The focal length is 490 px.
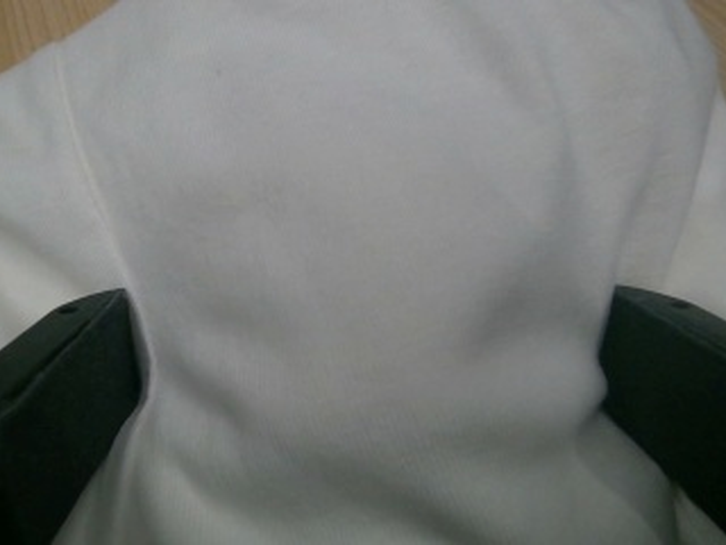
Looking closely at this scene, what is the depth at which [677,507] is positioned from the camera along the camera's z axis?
0.287ft

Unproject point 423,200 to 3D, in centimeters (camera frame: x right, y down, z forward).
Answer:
(1.1, -1.3, 9.3)

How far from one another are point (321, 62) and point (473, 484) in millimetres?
85

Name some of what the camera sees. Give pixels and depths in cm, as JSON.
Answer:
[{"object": "cloth", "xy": [348, 228], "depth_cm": 9.0}]

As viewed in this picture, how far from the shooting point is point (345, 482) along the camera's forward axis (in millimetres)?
79

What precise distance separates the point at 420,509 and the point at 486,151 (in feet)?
0.215

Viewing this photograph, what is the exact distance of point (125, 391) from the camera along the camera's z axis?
7.9cm

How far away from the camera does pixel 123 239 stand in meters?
0.090

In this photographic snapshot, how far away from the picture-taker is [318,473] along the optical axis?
0.079 m

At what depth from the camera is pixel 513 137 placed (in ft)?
0.327

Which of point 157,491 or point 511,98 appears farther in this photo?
point 511,98

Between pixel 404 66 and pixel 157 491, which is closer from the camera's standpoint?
pixel 157 491

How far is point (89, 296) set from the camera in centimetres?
8.1

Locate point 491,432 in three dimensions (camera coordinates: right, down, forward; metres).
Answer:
(0.021, 0.026, 0.083)

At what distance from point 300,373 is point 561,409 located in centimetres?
4.5

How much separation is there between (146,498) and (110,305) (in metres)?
0.032

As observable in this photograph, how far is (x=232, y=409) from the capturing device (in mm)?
81
